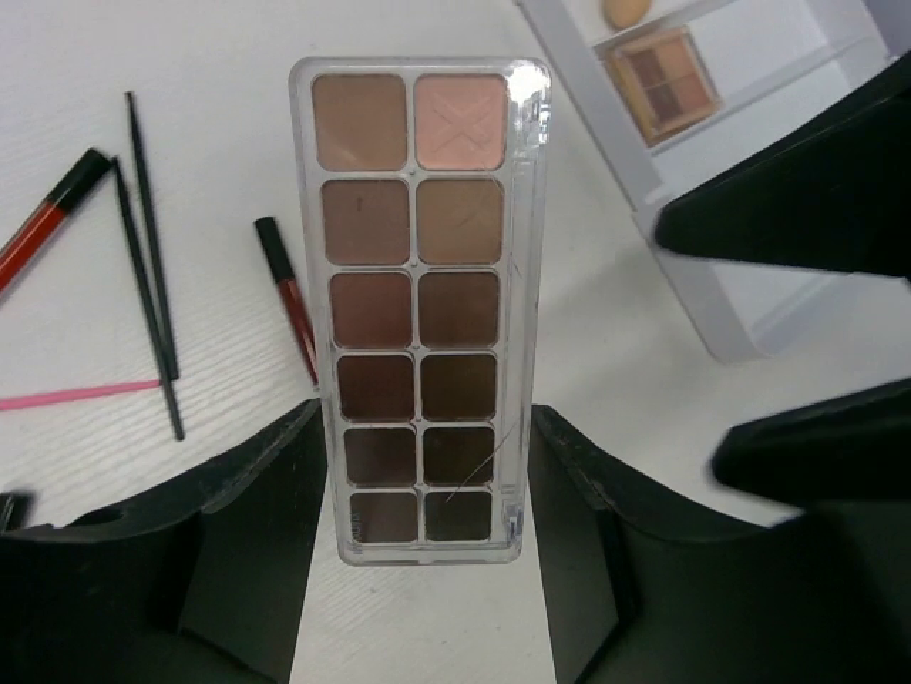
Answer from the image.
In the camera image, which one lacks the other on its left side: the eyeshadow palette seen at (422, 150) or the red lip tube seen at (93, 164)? the red lip tube
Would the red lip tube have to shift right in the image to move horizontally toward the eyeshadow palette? yes
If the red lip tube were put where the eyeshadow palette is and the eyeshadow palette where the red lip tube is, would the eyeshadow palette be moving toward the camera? no
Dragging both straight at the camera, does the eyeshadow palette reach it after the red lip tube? no
